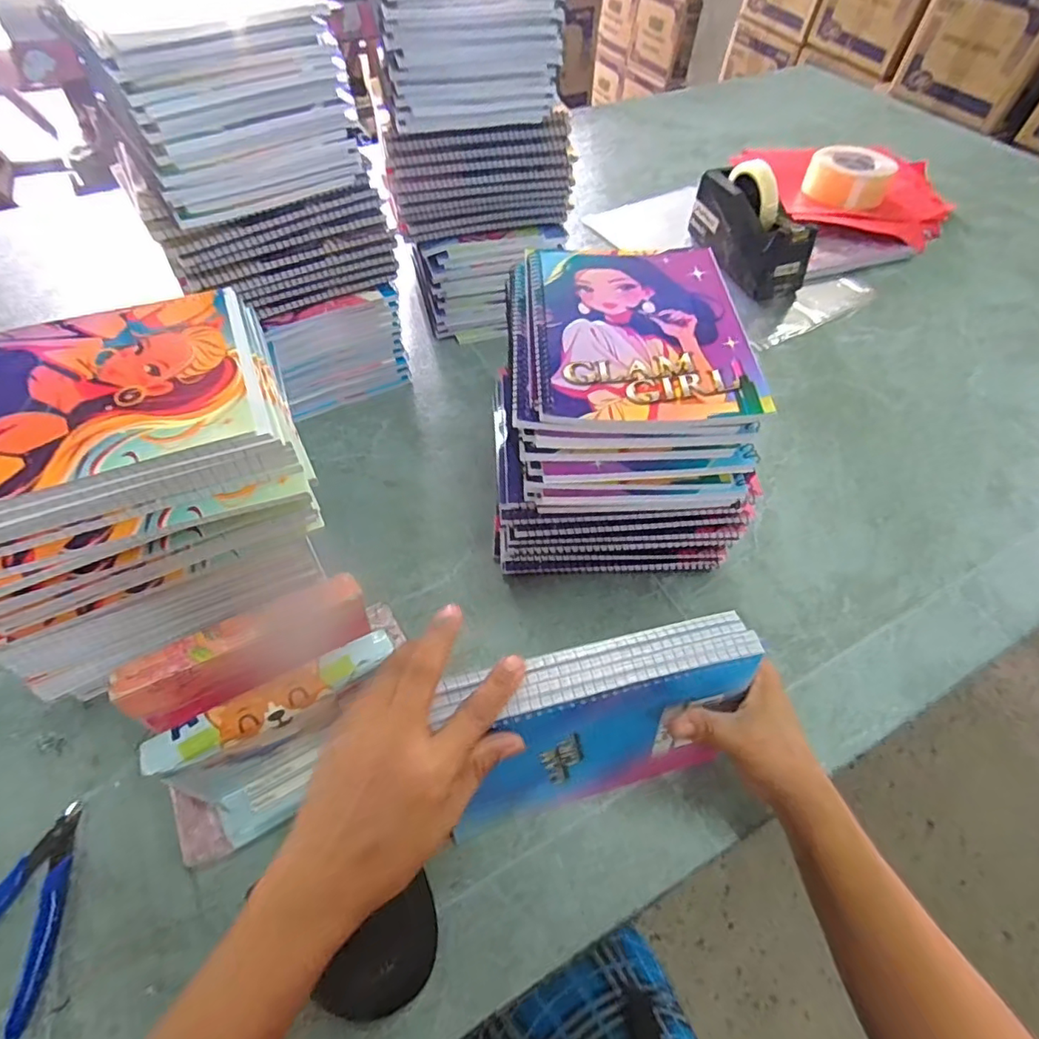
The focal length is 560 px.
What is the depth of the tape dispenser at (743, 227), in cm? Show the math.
Edge pixels: (697, 186), (803, 283)
Real span ≈ 20.0 cm
Span in the image = √((803 − 697)² + (283 − 186)²) = 144 px
Distance = focal length × real span ÷ span in the image = 560 × 20.0 ÷ 144 = 77.8 cm
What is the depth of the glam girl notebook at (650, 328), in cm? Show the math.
Edge pixels: (531, 386), (768, 386)
Real span ≈ 17.1 cm
Span in the image = 768 − 531 = 237 px
Distance = focal length × real span ÷ span in the image = 560 × 17.1 ÷ 237 = 40.4 cm
